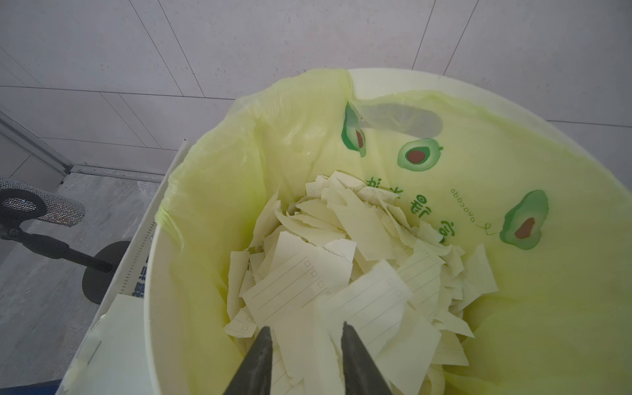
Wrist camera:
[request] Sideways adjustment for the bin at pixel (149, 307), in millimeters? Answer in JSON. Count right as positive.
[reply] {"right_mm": -78}
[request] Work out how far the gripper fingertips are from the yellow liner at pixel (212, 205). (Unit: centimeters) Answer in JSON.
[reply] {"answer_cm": 11.0}
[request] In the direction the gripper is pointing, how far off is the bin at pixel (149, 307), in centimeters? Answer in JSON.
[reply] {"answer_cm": 1.4}
